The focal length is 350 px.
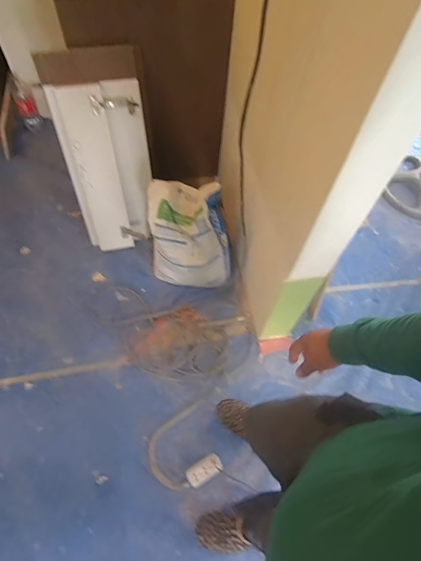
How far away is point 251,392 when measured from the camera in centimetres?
135.7

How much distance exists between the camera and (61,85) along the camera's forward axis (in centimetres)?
117.3

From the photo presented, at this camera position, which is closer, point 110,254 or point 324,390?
point 324,390

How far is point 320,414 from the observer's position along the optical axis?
0.529 metres

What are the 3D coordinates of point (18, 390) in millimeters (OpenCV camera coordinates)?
(-697, 401, 1282)

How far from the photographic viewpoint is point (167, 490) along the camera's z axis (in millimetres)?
1182

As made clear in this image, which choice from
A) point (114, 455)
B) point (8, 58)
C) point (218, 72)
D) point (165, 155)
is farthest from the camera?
point (8, 58)

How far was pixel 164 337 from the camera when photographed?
1424mm

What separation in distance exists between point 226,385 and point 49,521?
2.367 ft

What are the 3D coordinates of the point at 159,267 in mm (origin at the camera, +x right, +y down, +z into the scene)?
(-217, -53, 1484)

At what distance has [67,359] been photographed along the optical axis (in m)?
1.388

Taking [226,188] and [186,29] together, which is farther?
[226,188]

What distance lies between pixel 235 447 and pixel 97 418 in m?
0.502

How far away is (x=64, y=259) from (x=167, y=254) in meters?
0.520

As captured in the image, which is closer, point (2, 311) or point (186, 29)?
point (186, 29)

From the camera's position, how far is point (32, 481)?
1170 mm

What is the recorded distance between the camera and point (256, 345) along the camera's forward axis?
4.676 ft

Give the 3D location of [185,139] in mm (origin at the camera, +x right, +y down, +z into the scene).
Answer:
(-111, -626, 1569)

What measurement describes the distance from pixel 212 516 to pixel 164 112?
149.5 cm

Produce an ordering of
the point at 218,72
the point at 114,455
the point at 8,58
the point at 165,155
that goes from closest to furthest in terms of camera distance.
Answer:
the point at 114,455 → the point at 218,72 → the point at 165,155 → the point at 8,58

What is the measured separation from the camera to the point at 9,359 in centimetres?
135.7

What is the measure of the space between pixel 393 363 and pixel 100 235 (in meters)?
1.364

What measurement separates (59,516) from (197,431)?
0.507 meters
